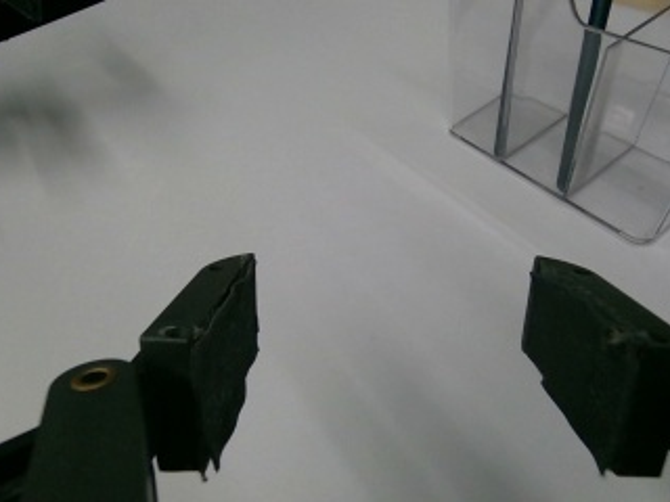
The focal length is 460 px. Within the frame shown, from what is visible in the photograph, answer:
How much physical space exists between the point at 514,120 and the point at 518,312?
9.7cm

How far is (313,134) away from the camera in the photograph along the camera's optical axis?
297mm

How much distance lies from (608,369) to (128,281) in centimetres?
23.5

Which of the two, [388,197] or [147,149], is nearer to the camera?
[388,197]

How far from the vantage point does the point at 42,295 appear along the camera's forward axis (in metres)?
0.253

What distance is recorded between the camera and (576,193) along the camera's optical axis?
218mm

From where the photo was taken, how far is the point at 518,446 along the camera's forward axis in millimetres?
160

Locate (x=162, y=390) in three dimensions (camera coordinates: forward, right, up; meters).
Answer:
(0.068, -0.026, -0.021)

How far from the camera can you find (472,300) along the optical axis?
20.0 cm

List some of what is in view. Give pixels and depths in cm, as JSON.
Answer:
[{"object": "pencils", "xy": [583, 95], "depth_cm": 18.1}, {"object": "holder", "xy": [639, 157], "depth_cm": 18.1}]

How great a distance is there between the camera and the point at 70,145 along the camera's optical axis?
1.131 ft

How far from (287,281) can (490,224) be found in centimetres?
10.5

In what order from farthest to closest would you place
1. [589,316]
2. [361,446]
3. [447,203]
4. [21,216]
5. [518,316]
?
[21,216], [447,203], [518,316], [361,446], [589,316]

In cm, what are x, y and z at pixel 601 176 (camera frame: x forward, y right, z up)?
(20.2, 12.1, 3.4)

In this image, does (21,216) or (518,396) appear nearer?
(518,396)

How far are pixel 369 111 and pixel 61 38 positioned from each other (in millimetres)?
373

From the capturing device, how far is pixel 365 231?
23.7 cm

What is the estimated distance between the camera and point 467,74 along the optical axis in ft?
0.764
